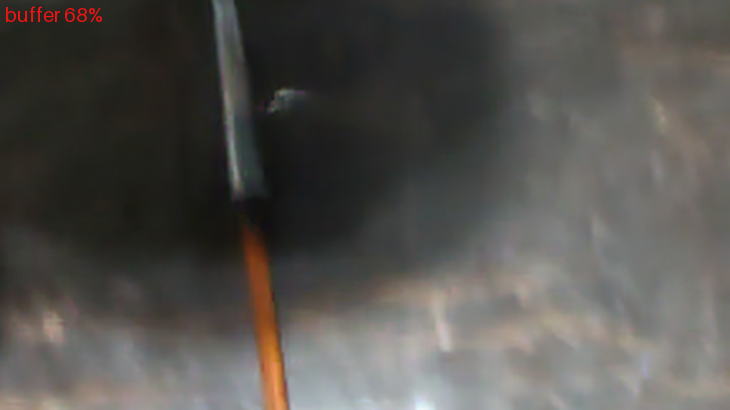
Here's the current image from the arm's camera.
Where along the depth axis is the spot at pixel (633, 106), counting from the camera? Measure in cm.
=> Close to 39.3 cm.
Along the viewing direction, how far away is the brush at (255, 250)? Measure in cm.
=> Approximately 37.9 cm.
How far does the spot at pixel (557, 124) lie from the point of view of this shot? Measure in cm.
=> Roughly 39.1 cm from the viewpoint.
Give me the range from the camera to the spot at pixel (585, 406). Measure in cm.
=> I'd estimate 37.3 cm.
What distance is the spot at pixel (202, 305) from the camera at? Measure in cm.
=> The depth is 37.6 cm.
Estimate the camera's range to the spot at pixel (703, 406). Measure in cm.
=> The camera is 37.4 cm from the spot at pixel (703, 406).
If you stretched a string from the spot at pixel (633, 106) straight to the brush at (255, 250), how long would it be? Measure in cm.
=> Approximately 13.6 cm.
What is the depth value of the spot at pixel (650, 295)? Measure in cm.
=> Approximately 38.1 cm.
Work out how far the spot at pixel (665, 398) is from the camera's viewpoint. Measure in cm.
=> About 37.4 cm.
